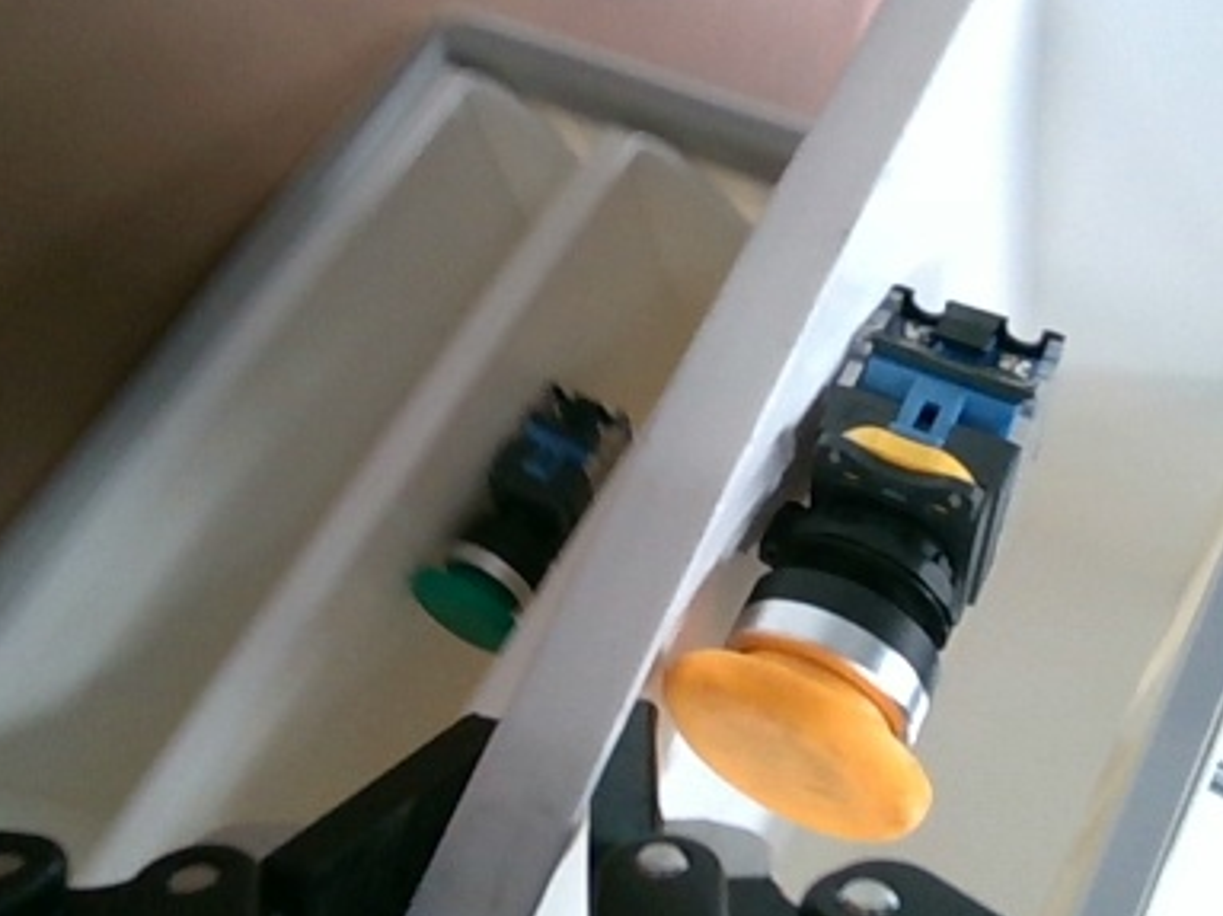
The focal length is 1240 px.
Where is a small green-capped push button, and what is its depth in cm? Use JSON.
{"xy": [506, 540], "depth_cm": 36.2}
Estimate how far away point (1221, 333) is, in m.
0.295
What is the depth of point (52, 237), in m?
0.315
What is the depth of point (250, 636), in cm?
31.2
